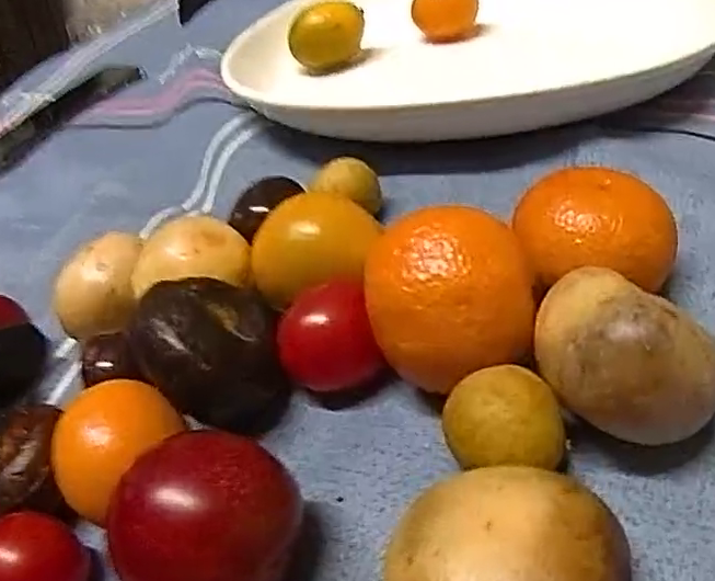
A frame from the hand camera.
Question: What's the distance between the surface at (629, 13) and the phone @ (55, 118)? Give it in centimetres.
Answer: 38.9cm.

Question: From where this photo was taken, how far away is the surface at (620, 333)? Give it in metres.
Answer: 0.122m.

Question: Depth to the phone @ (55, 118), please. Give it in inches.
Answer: 18.1in.

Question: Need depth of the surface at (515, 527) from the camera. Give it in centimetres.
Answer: 10.2cm.

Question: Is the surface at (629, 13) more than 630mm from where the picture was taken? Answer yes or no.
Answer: No.

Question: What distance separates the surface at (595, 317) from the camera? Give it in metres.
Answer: 0.127m.

